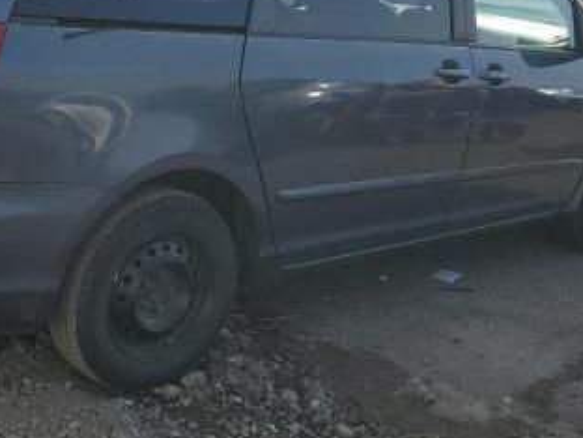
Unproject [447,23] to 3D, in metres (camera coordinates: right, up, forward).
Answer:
(0.66, 0.83, 4.05)

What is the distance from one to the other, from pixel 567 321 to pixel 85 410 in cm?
245

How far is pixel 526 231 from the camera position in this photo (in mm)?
5725

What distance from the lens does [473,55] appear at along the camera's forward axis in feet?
13.6

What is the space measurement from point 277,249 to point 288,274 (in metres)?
0.16

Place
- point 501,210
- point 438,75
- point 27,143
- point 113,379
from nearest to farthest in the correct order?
point 27,143 → point 113,379 → point 438,75 → point 501,210

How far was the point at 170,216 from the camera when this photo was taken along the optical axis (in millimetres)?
3106

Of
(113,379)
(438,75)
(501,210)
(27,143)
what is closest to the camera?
(27,143)

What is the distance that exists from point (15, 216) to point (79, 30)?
0.58m

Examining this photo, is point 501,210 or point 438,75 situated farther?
point 501,210

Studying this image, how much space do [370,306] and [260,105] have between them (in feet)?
4.70

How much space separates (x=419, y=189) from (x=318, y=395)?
1.04 meters

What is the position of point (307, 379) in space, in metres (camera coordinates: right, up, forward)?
(0.05, -0.59, 3.60)

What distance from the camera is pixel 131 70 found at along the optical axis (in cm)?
283

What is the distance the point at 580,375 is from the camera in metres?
4.01

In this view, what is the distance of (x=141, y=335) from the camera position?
3.20 meters

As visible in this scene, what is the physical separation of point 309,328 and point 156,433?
3.65 ft

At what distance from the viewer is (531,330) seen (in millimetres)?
4380

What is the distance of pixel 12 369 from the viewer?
3151 mm

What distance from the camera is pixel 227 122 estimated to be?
3.14 metres

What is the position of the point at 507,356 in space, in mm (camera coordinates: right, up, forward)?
(888, -564, 4079)

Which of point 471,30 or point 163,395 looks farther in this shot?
point 471,30
